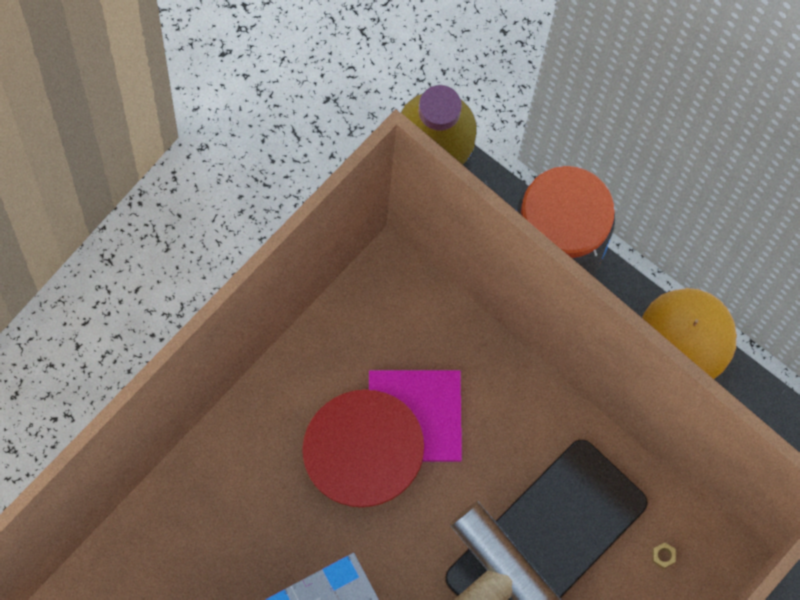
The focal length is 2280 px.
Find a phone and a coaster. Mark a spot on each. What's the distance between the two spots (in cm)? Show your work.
Phone: pixel (564, 519), depth ~ 168.4 cm
Coaster: pixel (363, 448), depth ~ 168.8 cm
Gap in the image plane ~ 15.8 cm
Depth gap = 168.8 - 168.4 = 0.4 cm
Distance = sqrt(gap in the image plane**2 + depth gap**2) = sqrt(15.8**2 + 0.4**2) = 15.8 cm
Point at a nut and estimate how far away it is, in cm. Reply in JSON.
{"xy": [669, 550], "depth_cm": 168.2}
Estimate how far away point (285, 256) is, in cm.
155.6
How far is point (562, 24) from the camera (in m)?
2.07
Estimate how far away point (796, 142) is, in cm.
193.7
